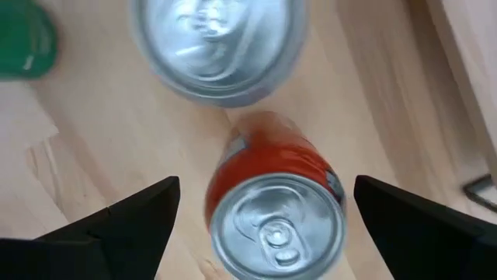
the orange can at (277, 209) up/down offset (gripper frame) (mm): down by 1
